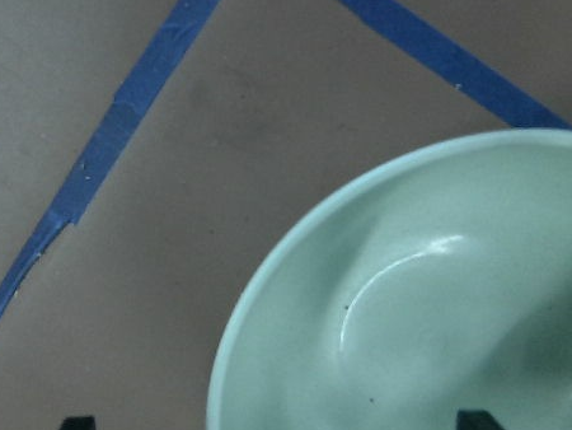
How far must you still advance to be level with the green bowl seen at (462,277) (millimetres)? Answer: 23
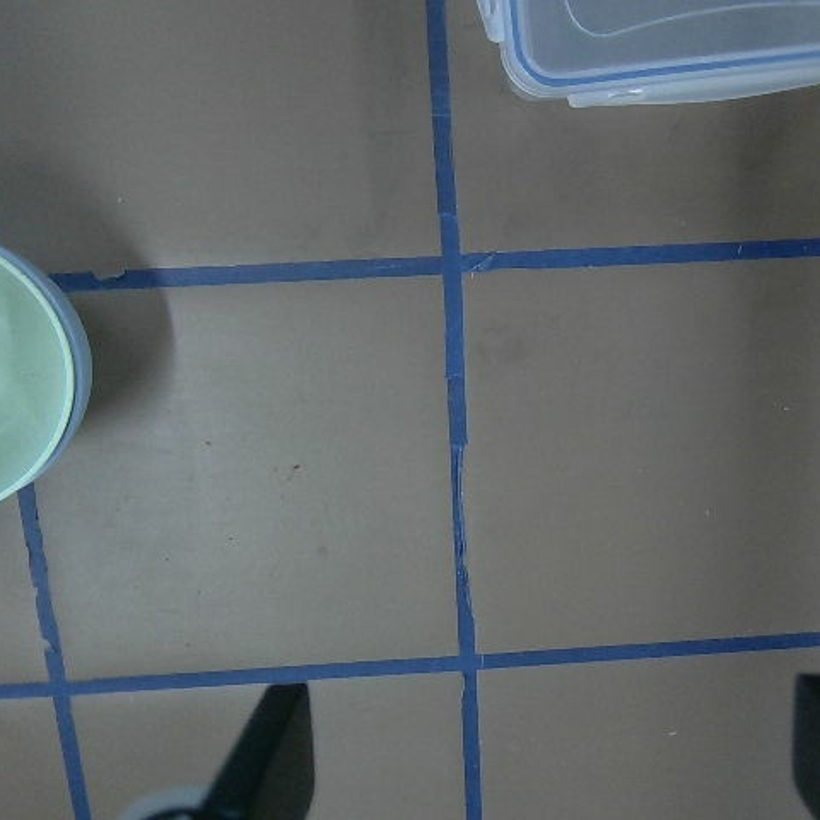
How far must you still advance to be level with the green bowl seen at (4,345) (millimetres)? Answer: 273
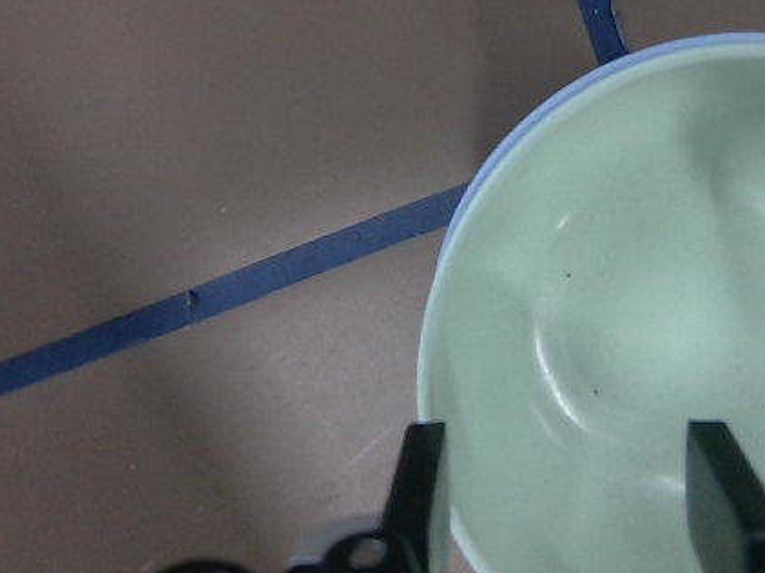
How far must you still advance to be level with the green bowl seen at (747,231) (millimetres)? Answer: 84
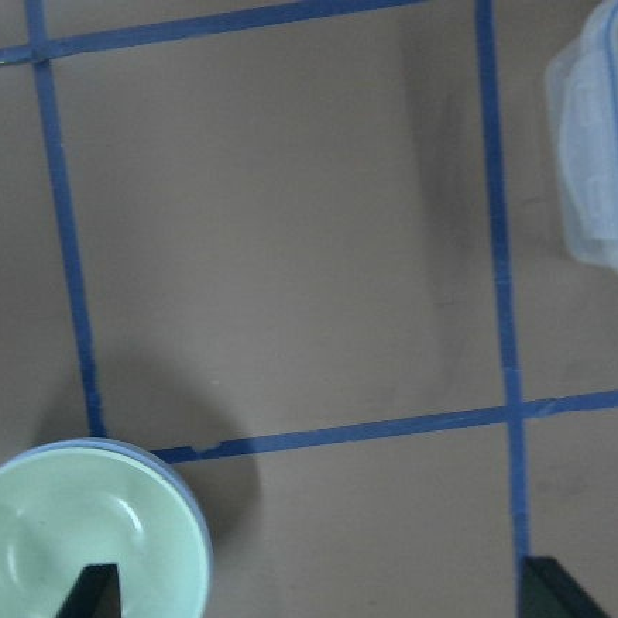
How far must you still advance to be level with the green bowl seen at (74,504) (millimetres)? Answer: 225
